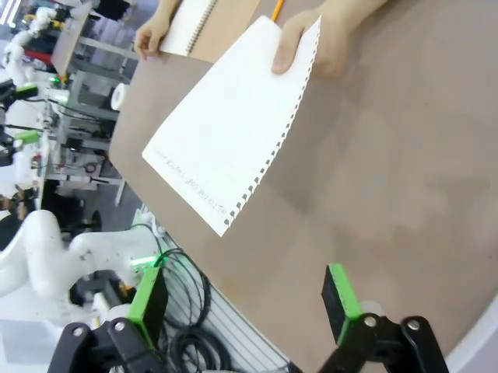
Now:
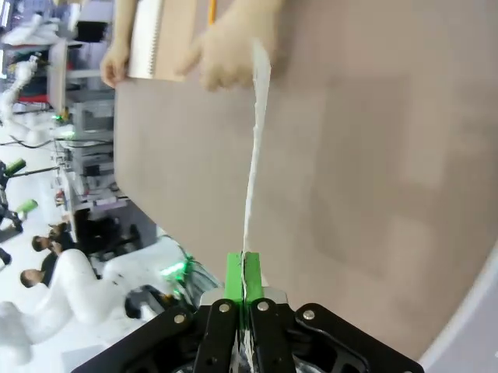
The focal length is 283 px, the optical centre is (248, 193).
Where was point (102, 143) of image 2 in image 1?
[91, 119]
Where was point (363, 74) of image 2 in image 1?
[420, 103]
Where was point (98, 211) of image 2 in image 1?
[66, 188]
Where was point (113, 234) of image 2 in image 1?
[75, 215]
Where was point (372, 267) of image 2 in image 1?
[390, 283]
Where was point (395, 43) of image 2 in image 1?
[453, 84]
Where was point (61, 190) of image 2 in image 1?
[39, 154]
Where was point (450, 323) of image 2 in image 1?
[454, 345]
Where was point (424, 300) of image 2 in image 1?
[434, 320]
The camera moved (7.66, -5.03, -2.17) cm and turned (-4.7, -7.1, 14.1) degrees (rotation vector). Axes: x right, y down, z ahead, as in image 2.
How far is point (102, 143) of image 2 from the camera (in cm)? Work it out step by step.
Match in image 1: (91, 119)
Lens distortion: too large to triangulate
Depth by eye ≈ 211.3 cm
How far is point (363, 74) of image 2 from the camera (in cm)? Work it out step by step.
Match in image 1: (420, 103)
Lens distortion: too large to triangulate
Depth by eye ≈ 25.9 cm
